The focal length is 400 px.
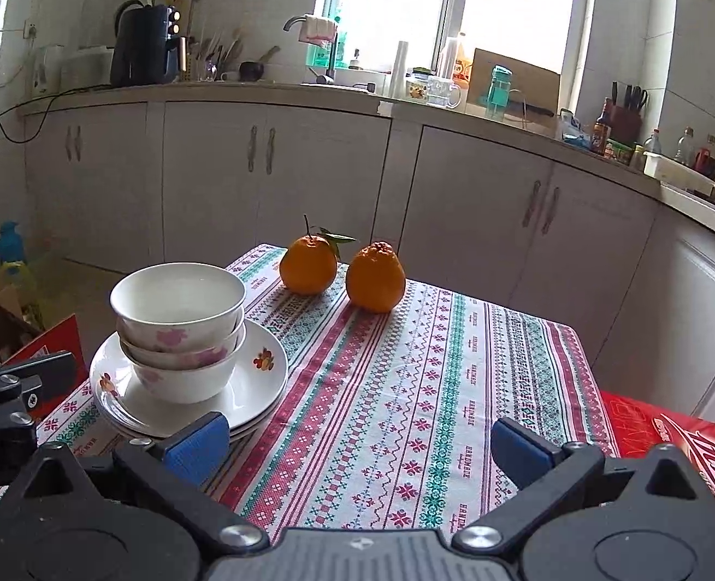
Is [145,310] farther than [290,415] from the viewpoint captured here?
No

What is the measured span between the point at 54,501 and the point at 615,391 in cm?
133.9

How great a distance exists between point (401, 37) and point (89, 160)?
133.3cm

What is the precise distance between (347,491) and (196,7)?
1.948 m

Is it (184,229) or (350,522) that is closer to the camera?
(350,522)

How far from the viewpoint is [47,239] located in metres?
1.478

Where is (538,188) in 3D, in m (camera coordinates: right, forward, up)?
(0.515, 1.060, 0.299)

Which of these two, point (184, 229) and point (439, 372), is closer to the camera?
point (439, 372)

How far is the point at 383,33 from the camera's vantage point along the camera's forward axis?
1.456 m

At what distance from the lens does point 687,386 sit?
0.699m

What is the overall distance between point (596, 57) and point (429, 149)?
0.956 m

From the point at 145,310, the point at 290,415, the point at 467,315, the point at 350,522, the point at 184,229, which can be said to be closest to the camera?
the point at 350,522

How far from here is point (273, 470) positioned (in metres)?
0.302

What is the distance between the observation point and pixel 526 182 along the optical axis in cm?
106.0

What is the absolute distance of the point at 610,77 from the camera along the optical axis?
1.249 metres

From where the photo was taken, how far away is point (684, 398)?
0.696m

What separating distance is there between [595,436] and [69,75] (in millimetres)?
1974

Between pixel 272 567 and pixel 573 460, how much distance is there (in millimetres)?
71

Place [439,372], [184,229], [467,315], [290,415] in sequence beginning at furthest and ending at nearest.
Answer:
[184,229]
[467,315]
[439,372]
[290,415]

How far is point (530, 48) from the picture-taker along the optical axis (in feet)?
4.481

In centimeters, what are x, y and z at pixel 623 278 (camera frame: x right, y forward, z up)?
(84.3, 109.7, 5.6)

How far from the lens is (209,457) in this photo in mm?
113

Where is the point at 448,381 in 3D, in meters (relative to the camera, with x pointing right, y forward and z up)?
(0.103, 0.448, -0.103)
